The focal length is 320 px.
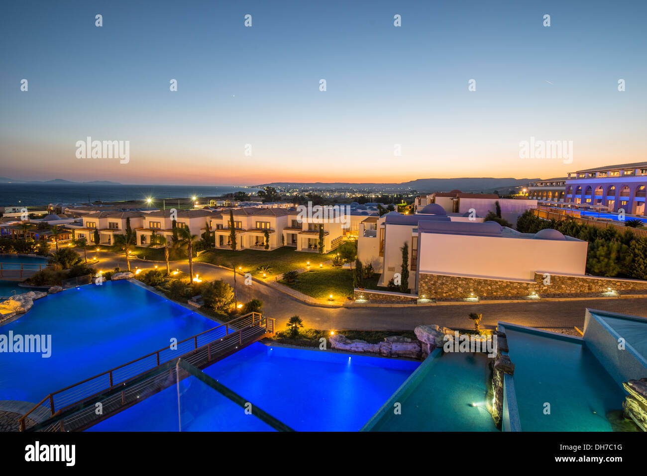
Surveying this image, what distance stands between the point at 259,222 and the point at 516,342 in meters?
25.2

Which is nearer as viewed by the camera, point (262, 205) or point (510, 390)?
point (510, 390)

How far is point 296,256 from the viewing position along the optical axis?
1050 inches

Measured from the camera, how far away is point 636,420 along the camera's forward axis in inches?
216

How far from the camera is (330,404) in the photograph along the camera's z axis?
961cm

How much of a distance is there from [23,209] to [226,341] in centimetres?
5309

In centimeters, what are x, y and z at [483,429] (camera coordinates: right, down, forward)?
(321, 386, 636)

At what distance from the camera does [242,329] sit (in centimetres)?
1205

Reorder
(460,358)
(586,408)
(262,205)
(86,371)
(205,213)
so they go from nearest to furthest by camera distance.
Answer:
1. (586,408)
2. (460,358)
3. (86,371)
4. (205,213)
5. (262,205)

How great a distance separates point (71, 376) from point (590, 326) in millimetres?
16612

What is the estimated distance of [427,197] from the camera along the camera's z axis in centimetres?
3769

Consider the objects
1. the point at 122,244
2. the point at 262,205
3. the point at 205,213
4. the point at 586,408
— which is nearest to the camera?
the point at 586,408

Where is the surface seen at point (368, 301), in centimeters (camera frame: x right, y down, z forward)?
(227, 321, 1596)

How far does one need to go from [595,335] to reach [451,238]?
24.1ft

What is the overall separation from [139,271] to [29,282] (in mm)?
6048

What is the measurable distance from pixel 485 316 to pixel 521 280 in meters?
2.86

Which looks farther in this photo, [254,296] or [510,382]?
[254,296]

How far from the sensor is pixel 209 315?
1552 cm

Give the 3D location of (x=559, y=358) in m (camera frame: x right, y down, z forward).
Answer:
(6.06, 3.10, 8.12)

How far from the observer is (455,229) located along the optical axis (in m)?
16.5

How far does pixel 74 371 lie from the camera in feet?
38.0

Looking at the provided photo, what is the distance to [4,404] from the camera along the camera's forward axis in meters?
9.26

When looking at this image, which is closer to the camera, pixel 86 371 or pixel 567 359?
pixel 567 359
